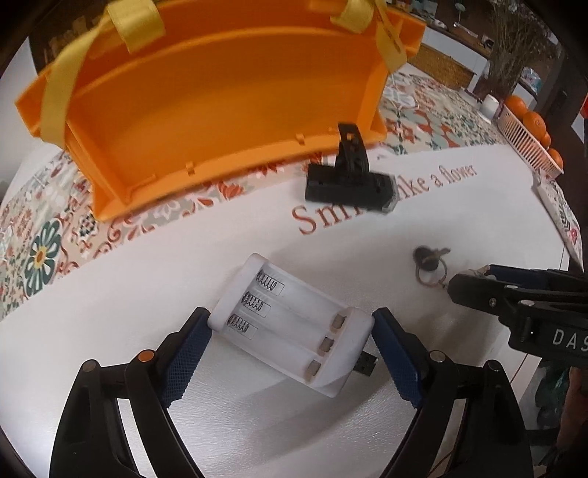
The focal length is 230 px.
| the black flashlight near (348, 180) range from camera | 0.15 m |
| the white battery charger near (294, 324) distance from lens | 0.11 m |
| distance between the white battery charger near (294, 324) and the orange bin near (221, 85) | 0.15 m |
